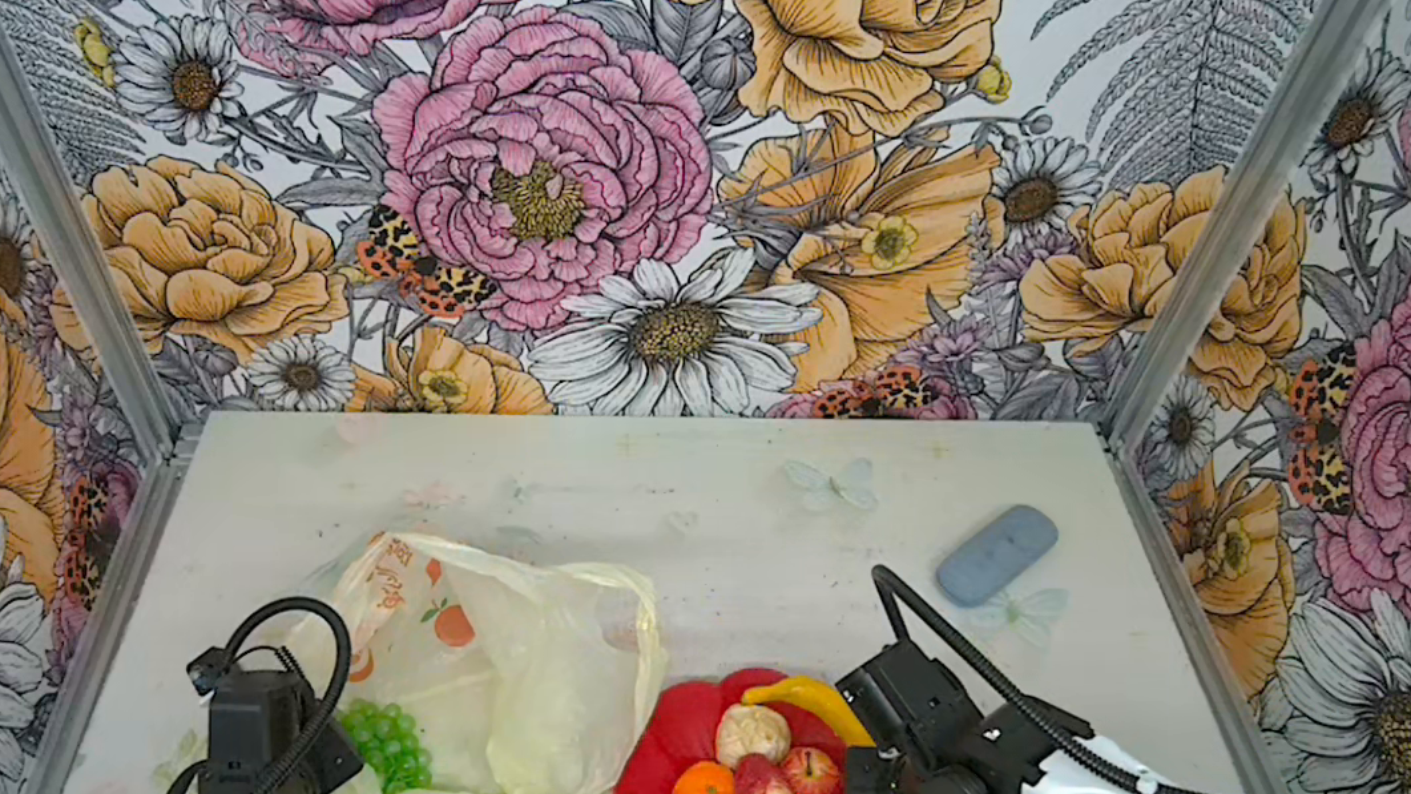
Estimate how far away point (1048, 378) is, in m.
1.236
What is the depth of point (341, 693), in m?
0.673
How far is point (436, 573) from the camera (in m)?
0.940
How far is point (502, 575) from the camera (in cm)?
84.1
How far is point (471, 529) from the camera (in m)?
1.148
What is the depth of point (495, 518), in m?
1.158
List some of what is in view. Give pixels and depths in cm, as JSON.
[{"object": "grey-blue oval case", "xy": [1003, 549], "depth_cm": 108.8}]
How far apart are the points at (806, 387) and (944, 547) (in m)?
0.261
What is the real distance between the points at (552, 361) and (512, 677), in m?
0.450
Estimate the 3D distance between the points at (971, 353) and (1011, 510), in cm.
19.9
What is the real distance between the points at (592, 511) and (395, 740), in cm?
36.4
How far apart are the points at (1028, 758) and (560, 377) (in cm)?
77.0
